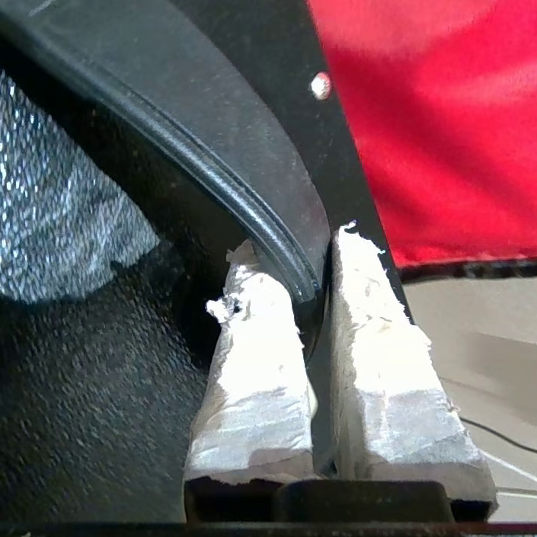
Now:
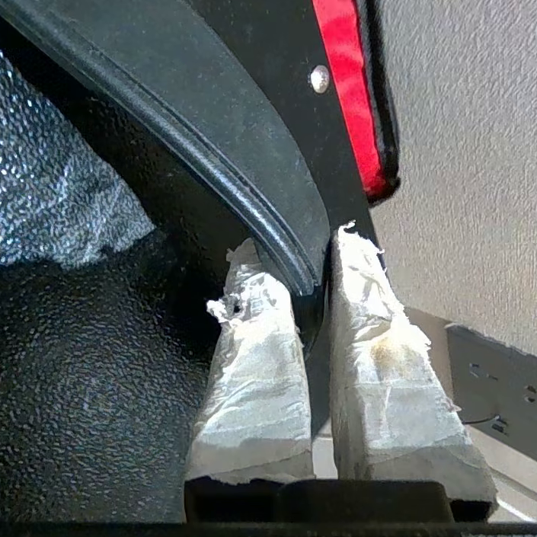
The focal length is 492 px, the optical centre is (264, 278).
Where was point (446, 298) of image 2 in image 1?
out of view
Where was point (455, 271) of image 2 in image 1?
out of view
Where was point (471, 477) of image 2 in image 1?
on the gripper
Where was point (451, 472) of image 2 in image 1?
on the gripper
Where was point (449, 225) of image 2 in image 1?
out of view
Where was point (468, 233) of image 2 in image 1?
out of view
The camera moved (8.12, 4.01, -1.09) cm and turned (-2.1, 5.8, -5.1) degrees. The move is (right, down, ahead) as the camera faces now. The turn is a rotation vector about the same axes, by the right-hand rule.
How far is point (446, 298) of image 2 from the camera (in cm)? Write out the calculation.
Same point in image 1: out of view, so can't triangulate
Depth by eye ≈ 36.9 cm
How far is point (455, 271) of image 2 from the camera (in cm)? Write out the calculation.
Same point in image 1: out of view, so can't triangulate
Depth by eye ≈ 34.0 cm
